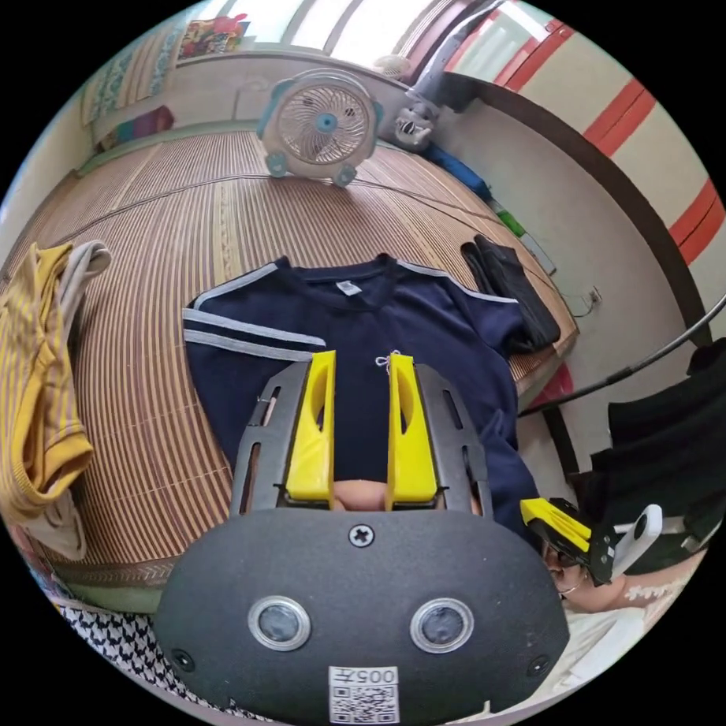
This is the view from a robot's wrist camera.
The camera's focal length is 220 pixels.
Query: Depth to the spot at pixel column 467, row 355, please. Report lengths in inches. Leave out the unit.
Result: 16.2
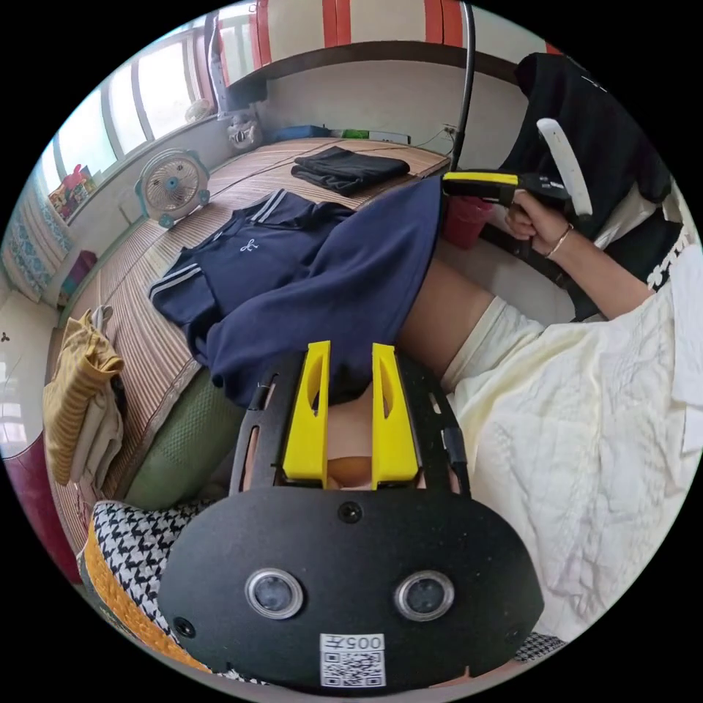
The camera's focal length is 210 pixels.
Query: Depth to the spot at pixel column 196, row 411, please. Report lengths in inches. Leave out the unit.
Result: 12.3
